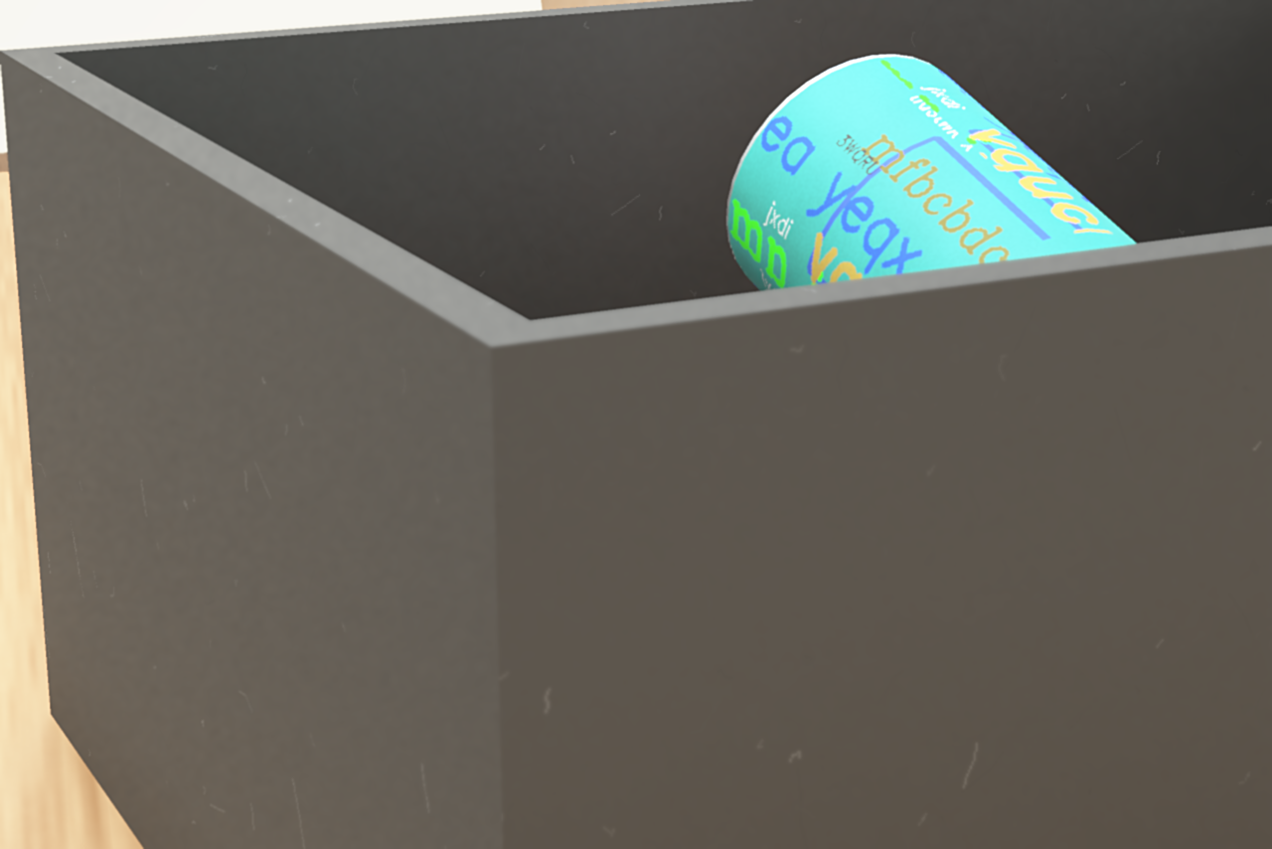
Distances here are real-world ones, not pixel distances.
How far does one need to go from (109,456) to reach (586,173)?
167mm

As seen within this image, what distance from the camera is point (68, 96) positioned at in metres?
0.571

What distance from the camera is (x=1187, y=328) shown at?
421 millimetres

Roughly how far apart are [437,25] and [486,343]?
0.307m

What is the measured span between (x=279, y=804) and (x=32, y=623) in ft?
0.863

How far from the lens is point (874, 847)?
16.57 inches

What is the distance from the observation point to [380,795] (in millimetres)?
440

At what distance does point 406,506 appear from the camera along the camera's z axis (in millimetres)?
409

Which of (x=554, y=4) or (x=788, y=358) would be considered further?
(x=554, y=4)

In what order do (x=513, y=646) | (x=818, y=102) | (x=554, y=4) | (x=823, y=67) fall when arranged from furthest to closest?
(x=554, y=4)
(x=823, y=67)
(x=818, y=102)
(x=513, y=646)

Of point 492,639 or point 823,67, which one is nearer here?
point 492,639

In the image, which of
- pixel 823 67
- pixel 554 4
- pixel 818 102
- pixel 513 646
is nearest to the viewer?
pixel 513 646

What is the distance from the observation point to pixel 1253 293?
0.425m

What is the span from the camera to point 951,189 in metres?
0.564

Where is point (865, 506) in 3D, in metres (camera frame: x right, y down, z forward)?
(0.035, 0.012, 0.403)

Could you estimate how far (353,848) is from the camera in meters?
0.457

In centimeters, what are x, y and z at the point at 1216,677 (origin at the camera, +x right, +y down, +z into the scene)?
(9.7, 4.2, 44.3)

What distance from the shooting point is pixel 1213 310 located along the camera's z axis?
1.387 feet

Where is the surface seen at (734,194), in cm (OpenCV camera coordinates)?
(2.3, -5.3, 60.6)

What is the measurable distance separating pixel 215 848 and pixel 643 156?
237 millimetres

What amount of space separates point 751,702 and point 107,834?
254 mm

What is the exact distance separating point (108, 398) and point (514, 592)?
219mm

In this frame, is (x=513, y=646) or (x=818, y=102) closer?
(x=513, y=646)
